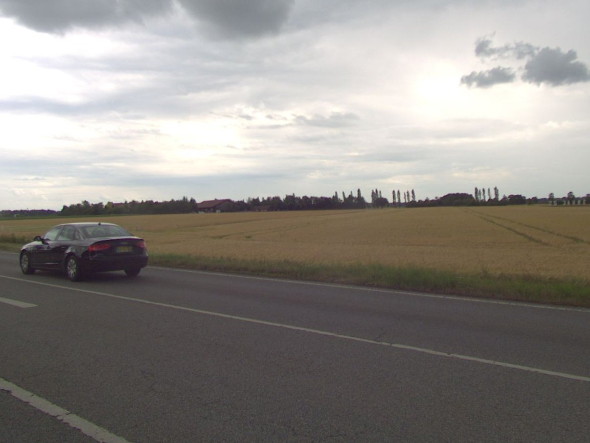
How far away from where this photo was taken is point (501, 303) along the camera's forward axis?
889 centimetres

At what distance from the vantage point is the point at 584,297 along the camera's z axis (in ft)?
28.9

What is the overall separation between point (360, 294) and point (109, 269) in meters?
5.46

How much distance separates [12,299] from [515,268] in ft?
40.1

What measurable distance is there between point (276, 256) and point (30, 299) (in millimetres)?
11313

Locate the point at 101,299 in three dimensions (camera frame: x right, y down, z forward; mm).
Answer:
(-3714, 1453, 9752)

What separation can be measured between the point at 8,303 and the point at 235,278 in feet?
17.8

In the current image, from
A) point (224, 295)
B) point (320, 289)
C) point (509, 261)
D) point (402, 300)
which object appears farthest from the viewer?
point (509, 261)

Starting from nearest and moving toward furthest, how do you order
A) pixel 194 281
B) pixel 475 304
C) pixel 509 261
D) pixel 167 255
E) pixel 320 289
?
pixel 475 304 → pixel 320 289 → pixel 167 255 → pixel 194 281 → pixel 509 261

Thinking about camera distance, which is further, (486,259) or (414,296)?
(486,259)

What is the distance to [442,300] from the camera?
30.6 feet

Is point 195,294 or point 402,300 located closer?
point 402,300

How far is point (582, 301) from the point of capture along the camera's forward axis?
28.2 ft

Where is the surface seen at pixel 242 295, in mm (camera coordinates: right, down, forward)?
(-1045, 1418, 10187)

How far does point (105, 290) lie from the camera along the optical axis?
1103 centimetres

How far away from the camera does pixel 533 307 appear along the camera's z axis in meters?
8.46

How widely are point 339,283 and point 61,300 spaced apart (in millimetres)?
5845

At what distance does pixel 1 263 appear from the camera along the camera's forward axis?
1919 centimetres

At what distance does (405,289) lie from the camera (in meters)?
10.6

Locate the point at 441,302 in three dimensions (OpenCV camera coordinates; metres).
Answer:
(2.60, 1.39, 9.16)

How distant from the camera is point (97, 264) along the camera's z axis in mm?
11554

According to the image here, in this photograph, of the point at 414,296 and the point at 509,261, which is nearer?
the point at 414,296

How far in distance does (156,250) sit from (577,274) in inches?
405
